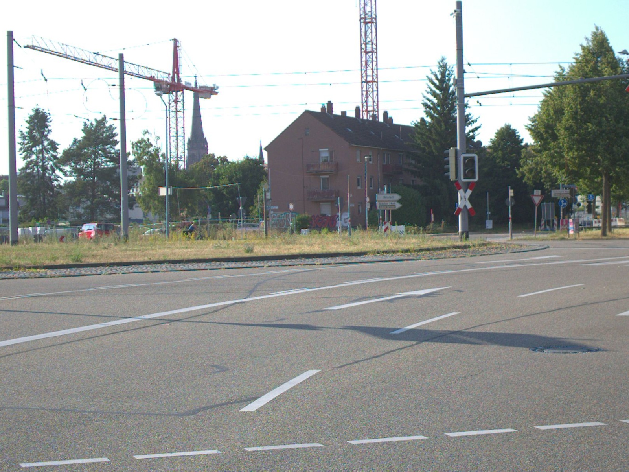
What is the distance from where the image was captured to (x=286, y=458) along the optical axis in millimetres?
8334

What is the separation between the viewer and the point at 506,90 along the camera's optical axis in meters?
48.2

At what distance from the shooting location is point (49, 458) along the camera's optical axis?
27.4 feet

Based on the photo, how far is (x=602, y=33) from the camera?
7931cm

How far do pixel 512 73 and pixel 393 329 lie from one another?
32556mm

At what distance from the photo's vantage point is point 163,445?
880 cm

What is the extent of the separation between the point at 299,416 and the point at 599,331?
7414 mm

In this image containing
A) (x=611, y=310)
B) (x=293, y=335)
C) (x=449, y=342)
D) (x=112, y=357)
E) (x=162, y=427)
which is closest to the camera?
(x=162, y=427)

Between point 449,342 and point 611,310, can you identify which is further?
point 611,310

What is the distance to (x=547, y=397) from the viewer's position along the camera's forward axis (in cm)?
1097

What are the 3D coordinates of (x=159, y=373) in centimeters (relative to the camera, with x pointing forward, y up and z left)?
(1269, -129, 146)

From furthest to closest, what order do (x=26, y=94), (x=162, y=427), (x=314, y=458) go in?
(x=26, y=94) > (x=162, y=427) > (x=314, y=458)

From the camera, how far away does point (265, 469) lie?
8.03 m

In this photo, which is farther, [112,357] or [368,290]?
[368,290]

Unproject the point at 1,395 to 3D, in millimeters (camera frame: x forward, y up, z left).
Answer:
(11249, -1319, 2607)

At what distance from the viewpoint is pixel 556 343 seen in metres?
15.2

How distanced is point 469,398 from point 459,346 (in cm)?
397

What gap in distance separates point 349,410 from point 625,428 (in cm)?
212

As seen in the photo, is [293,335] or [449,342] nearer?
[449,342]

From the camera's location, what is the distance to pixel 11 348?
1519 cm

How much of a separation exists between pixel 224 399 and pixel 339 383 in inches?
55.5

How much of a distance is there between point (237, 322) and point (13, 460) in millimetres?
9977

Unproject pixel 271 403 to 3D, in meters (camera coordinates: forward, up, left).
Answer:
(10.67, -1.31, 0.35)
